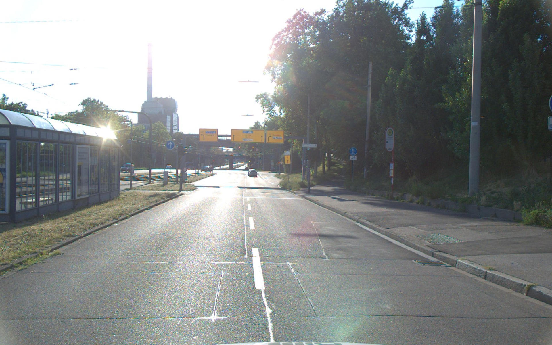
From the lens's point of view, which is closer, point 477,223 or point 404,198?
point 477,223

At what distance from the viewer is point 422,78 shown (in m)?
23.9

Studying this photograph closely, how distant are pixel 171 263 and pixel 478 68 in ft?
45.5

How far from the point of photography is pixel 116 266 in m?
7.25

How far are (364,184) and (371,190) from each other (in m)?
4.28

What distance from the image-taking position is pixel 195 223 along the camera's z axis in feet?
42.9

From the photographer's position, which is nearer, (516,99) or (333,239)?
(333,239)

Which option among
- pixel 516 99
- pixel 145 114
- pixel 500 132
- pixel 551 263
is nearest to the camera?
pixel 551 263

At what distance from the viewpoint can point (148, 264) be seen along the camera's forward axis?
288 inches

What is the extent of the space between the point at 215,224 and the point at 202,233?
1.89 m

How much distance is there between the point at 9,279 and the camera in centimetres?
630

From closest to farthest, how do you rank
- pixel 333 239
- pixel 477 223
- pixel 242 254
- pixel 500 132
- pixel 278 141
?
pixel 242 254
pixel 333 239
pixel 477 223
pixel 500 132
pixel 278 141

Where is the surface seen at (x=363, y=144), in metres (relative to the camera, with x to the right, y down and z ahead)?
(7.64, -2.24, 42.68)

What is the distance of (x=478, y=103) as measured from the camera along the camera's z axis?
1686cm

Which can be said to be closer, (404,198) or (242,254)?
(242,254)

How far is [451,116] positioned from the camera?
21.2m

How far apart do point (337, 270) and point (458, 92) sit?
50.1 feet

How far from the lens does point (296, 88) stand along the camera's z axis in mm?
60111

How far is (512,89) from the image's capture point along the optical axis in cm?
1616

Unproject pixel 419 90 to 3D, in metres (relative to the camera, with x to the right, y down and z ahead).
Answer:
(7.17, -3.91, 24.03)

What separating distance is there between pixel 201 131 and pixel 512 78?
48.8 m

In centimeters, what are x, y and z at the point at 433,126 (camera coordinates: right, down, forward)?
(806, -218, 2447)

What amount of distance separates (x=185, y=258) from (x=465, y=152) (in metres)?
14.0
